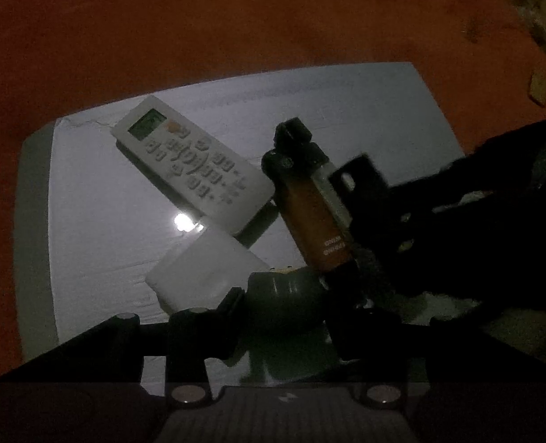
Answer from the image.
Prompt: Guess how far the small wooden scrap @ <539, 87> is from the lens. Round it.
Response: 40 centimetres

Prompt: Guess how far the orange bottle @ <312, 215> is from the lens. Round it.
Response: 21 centimetres

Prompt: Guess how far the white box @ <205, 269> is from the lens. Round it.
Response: 19 centimetres

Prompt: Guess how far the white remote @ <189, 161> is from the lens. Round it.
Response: 22 centimetres

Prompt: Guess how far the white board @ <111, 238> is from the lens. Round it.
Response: 22 centimetres

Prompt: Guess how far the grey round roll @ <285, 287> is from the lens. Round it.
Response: 14 centimetres

